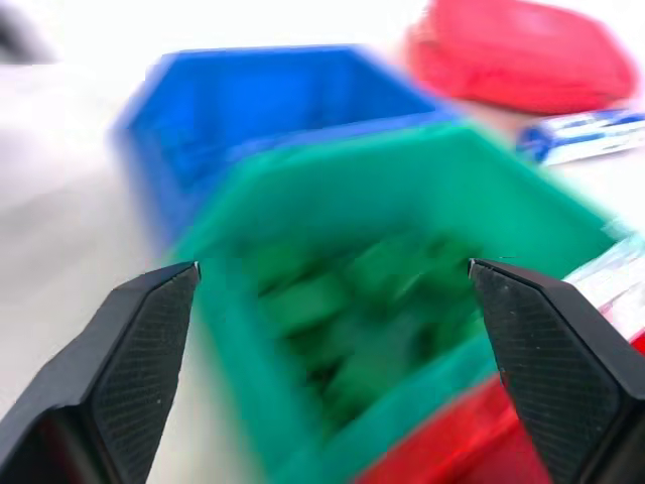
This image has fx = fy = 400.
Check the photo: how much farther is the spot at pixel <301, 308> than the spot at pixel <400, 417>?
Approx. 0.064 m.
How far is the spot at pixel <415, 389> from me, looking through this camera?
Approx. 0.109 m.
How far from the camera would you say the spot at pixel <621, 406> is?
Approx. 0.056 m.
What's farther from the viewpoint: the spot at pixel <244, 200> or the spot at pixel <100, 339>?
The spot at pixel <244, 200>.
